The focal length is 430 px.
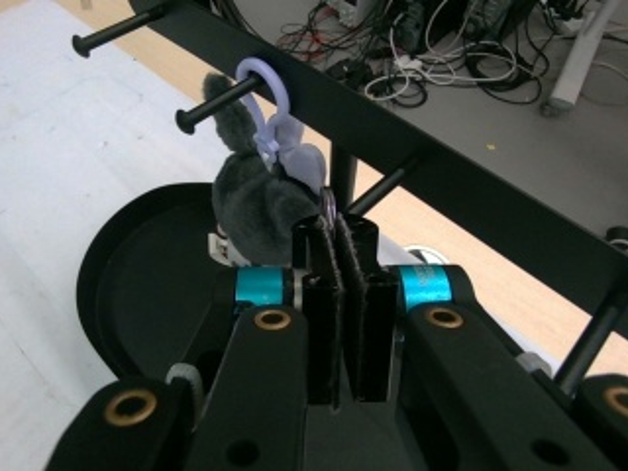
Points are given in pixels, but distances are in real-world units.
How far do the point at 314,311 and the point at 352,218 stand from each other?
1.22 inches

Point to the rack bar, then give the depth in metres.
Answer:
(460, 165), 0.126 metres

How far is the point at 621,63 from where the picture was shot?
1.502 meters

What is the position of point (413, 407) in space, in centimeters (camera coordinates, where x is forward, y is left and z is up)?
(7.4, -1.7, -2.9)

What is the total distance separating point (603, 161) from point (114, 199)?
1.374 metres

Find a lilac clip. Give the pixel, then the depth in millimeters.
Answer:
(267, 97), 165 millimeters

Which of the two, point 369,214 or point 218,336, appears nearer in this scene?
point 218,336

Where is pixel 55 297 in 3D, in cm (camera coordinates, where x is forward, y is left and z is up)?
(30.0, 19.0, -4.5)

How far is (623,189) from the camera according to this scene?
1224mm

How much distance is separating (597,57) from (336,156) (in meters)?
1.741

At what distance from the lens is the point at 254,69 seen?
15.6 centimetres

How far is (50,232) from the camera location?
12.93 inches

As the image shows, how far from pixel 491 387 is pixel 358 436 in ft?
0.749

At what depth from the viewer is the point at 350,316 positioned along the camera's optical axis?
0.086 m

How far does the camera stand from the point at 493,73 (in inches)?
56.57

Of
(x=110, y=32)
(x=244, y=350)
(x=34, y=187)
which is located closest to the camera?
(x=244, y=350)

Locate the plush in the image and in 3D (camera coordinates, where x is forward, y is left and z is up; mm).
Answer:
[258, 210], at (197, 26, 11)

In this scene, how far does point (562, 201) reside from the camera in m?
1.199

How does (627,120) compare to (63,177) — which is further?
(627,120)

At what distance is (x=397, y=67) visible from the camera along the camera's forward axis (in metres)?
1.440
